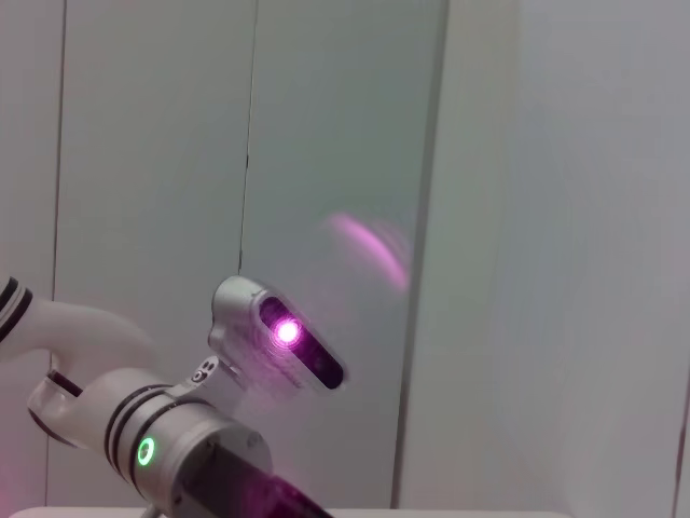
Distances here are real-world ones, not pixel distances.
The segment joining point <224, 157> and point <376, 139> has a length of 33 centimeters.
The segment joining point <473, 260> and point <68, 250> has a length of 86 centimeters.
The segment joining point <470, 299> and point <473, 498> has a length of 34 centimeters.
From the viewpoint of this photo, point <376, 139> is 140 centimeters away.
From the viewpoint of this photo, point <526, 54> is 88 centimeters away.
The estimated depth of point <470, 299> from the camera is 115 centimeters.
